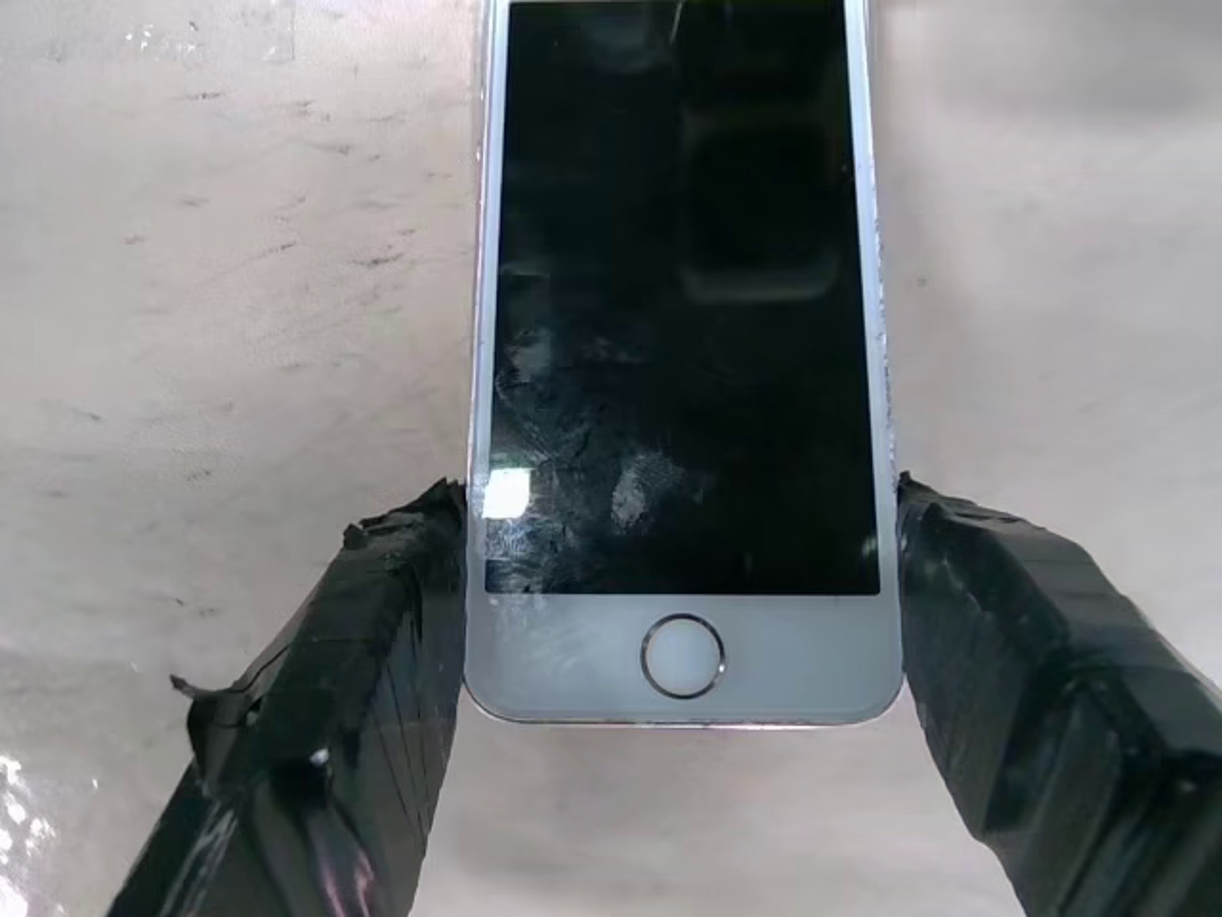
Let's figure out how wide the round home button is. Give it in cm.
1.0 cm
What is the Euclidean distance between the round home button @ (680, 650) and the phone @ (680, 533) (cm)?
1.4 cm
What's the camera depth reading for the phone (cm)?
9.5 cm
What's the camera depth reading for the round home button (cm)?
9.3 cm
